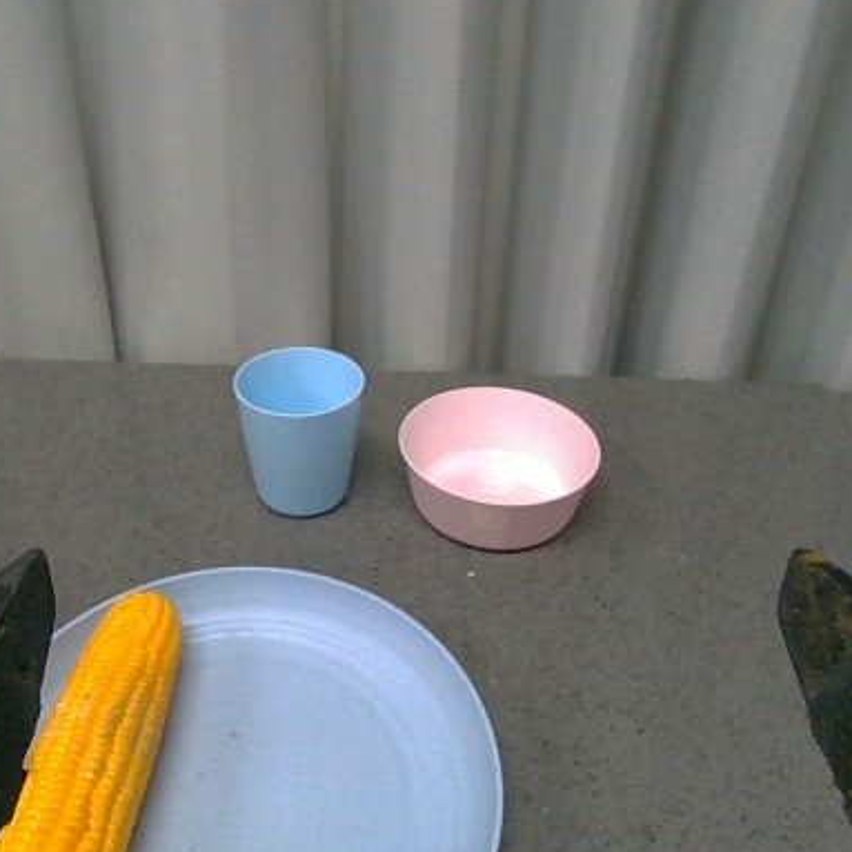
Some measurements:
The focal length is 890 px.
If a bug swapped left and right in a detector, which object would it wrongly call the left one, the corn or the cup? The cup.
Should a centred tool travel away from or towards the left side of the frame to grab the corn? Towards.
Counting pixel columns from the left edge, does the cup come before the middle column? Yes.
